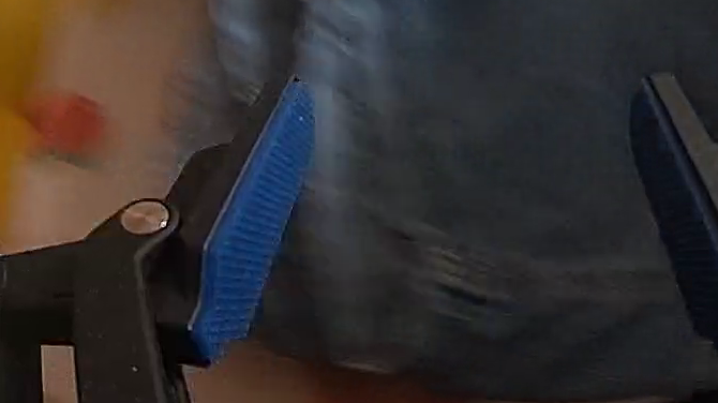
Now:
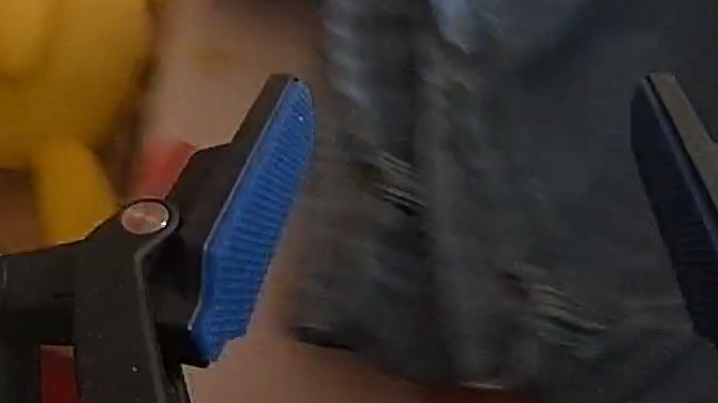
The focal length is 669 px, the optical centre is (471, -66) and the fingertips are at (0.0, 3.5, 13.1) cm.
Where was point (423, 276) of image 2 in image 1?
[300, 236]
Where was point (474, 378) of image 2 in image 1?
[351, 356]
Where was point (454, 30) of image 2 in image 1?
out of view
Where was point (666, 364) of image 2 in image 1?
[591, 343]
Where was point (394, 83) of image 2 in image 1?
[282, 17]
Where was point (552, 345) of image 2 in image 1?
[446, 318]
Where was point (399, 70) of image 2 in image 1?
[286, 2]
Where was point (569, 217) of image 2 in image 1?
[477, 168]
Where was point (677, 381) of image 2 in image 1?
[606, 362]
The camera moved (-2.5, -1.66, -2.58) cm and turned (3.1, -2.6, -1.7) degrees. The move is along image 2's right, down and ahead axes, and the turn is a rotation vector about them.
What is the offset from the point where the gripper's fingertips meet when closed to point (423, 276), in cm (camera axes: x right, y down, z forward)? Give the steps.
Match in image 1: (300, 236)
Lens distortion: too large to triangulate
Depth: about 17.9 cm
Right of the camera: about -1.4 cm
Down from the camera: about 10.1 cm
Offset = (right, down, depth) - fingertips = (-1.4, 10.1, 17.9) - (0.0, 3.5, 13.1) = (-1.4, 6.6, 4.8) cm
Is that point where the fingertips would close? no
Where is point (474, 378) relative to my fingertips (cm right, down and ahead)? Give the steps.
Match in image 1: (351, 356)
Lens distortion: too large to triangulate
Depth: about 15.7 cm
Right of the camera: about 0.1 cm
Down from the camera: about 12.4 cm
Offset = (right, down, depth) - fingertips = (0.1, 12.4, 15.7) - (0.0, 3.5, 13.1) = (0.1, 8.9, 2.6) cm
Is that point where the fingertips would close? no
